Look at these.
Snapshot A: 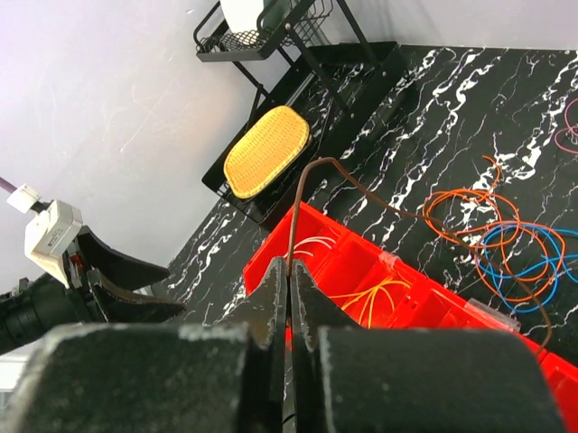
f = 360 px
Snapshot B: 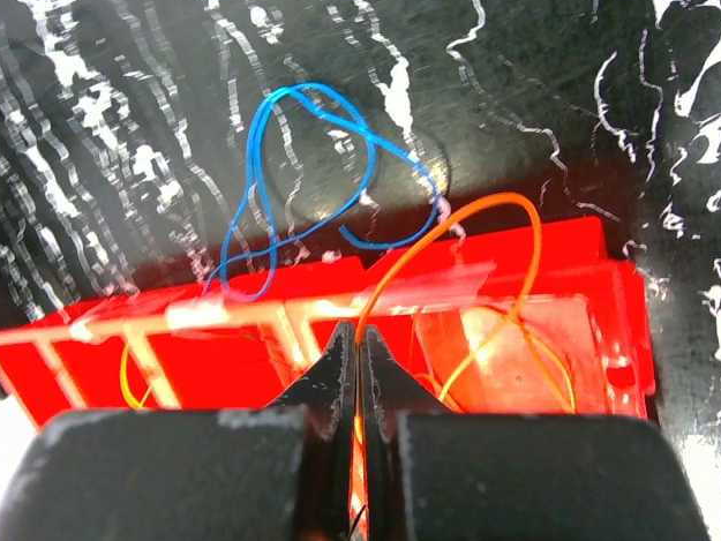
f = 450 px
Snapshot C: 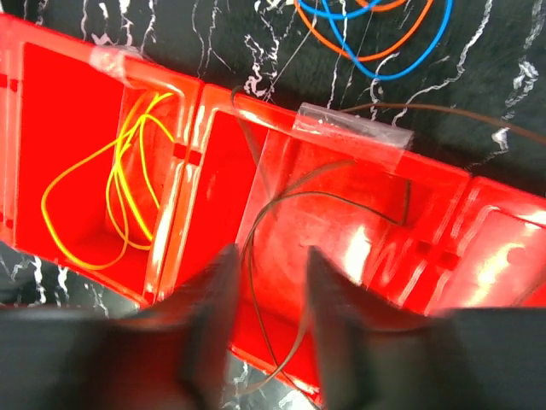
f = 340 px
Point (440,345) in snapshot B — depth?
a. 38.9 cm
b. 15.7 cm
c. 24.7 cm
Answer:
c. 24.7 cm
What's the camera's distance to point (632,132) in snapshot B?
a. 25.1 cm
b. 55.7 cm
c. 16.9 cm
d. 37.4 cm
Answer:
c. 16.9 cm
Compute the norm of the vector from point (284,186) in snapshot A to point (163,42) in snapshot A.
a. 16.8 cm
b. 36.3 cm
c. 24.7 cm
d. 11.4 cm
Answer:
b. 36.3 cm
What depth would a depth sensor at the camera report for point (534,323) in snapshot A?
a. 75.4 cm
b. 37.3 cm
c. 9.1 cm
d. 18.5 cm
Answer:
b. 37.3 cm
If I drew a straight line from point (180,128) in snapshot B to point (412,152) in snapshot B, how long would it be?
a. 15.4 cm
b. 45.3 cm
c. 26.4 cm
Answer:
a. 15.4 cm
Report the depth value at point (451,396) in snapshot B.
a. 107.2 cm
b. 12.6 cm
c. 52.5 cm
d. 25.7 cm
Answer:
d. 25.7 cm
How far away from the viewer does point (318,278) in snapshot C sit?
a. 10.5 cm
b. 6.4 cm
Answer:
a. 10.5 cm
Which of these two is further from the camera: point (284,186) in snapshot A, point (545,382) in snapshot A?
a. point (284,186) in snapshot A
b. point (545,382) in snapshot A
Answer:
a. point (284,186) in snapshot A
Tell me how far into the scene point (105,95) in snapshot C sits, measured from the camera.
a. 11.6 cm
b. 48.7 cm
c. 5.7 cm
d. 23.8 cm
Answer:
d. 23.8 cm
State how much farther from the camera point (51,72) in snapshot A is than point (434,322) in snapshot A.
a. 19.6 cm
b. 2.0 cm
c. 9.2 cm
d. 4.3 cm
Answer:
a. 19.6 cm
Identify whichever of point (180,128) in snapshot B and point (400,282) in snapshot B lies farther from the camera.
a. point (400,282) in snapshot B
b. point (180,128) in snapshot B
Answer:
b. point (180,128) in snapshot B
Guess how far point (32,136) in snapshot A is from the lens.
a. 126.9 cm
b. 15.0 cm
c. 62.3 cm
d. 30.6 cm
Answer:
c. 62.3 cm
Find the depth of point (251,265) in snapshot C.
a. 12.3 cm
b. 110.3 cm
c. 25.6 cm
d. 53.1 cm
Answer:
c. 25.6 cm
